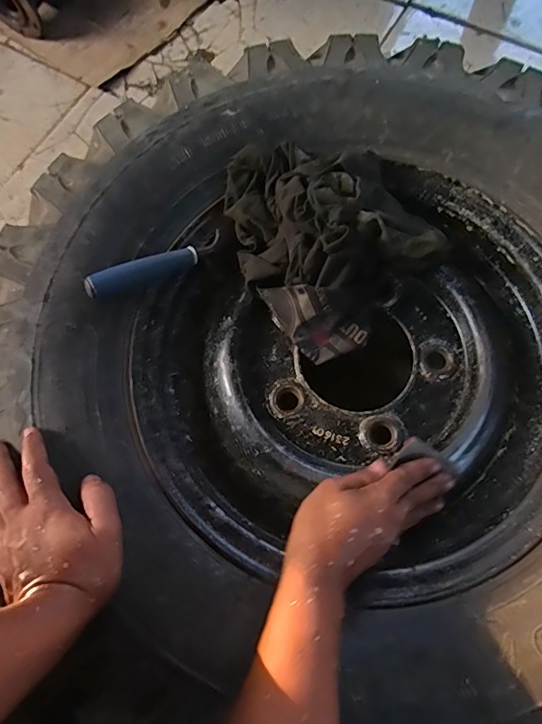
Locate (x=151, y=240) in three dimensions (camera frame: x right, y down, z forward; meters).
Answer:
(-0.124, -0.126, 0.487)

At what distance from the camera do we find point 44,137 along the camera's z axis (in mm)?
784

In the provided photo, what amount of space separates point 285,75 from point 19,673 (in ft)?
1.93

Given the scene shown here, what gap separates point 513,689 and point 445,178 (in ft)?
1.54

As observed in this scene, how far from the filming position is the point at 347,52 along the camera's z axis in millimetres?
545

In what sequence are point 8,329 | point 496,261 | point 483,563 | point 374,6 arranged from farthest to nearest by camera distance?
1. point 374,6
2. point 496,261
3. point 8,329
4. point 483,563

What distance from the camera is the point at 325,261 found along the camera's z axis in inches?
17.23

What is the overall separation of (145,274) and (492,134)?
0.39 m

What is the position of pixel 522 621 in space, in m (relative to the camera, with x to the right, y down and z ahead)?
(0.194, 0.201, 0.364)

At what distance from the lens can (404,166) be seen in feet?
1.71

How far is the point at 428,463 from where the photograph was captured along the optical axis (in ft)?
1.37

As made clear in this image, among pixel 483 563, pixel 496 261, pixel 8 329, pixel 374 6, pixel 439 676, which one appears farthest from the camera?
pixel 374 6

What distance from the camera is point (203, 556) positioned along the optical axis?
0.40 m

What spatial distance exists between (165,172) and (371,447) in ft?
1.15

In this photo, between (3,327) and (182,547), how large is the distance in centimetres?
26.9

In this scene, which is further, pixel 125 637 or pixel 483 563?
pixel 483 563

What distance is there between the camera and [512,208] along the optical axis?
497 millimetres

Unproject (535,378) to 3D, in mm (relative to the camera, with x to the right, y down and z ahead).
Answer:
(279, 17, 497)

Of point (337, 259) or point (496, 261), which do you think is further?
point (496, 261)

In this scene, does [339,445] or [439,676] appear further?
[339,445]

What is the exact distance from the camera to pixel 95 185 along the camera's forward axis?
48.9cm

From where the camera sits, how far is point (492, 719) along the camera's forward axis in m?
0.34

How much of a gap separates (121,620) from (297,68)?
1.903 ft
